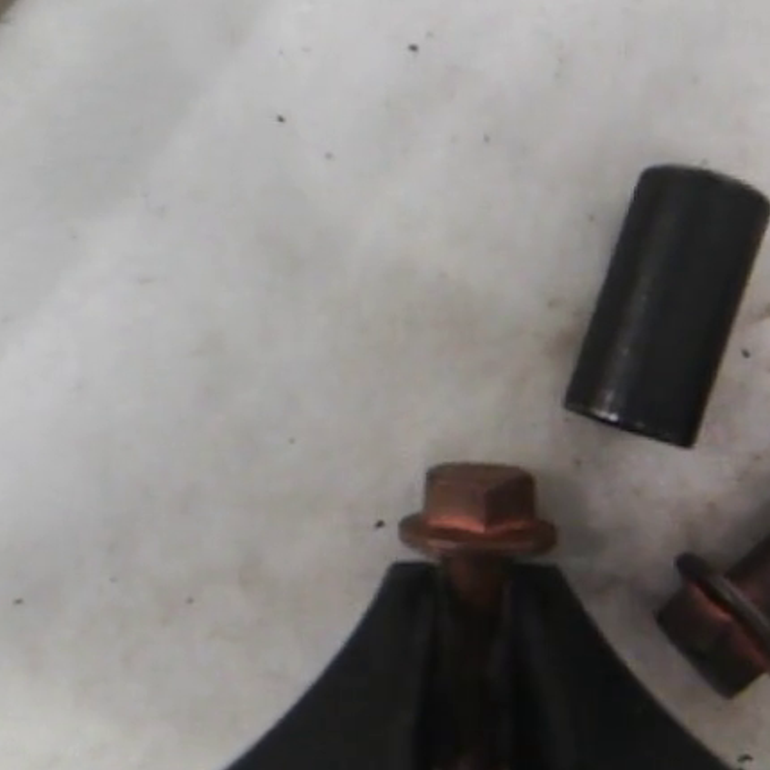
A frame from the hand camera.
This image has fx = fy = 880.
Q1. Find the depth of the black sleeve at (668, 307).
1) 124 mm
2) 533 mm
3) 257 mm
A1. 1) 124 mm

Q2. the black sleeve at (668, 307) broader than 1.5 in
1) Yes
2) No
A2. 2) No

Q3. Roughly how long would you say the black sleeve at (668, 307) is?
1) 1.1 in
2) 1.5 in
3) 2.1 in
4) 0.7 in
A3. 2) 1.5 in

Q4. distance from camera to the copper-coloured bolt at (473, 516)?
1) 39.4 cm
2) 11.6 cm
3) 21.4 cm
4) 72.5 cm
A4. 2) 11.6 cm

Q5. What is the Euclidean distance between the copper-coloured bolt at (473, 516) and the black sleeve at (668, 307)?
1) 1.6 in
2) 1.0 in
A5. 1) 1.6 in

